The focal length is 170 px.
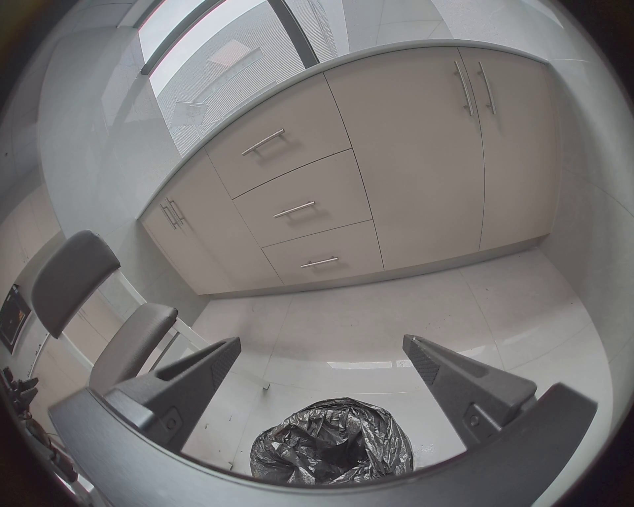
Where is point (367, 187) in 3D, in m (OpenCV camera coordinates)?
(0.143, -0.188, 0.461)

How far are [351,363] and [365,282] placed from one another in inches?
14.45

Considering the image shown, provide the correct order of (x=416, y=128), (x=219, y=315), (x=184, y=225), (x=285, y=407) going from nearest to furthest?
1. (x=416, y=128)
2. (x=285, y=407)
3. (x=184, y=225)
4. (x=219, y=315)

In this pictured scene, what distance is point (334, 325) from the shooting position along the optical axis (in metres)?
0.649

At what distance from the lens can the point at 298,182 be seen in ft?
1.615

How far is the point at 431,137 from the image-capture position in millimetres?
338

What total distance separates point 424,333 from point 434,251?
11.14 inches

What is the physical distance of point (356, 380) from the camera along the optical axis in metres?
0.445

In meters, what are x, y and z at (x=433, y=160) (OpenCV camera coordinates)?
(0.311, -0.250, 0.371)

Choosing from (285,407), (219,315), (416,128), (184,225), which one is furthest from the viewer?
(219,315)

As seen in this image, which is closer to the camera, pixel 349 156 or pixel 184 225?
pixel 349 156

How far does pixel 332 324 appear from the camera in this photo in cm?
65.8

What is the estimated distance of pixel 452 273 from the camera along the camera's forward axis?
60.2 centimetres

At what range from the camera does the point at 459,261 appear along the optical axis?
583 millimetres

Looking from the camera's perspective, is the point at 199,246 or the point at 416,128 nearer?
the point at 416,128

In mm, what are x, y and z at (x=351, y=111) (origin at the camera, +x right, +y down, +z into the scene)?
(86, -356, 350)

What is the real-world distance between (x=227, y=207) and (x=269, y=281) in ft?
1.283

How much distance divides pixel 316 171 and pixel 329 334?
57.5 cm

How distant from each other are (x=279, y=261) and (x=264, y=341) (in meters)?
0.373

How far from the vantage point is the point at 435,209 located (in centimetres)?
44.8

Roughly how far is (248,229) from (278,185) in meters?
0.231
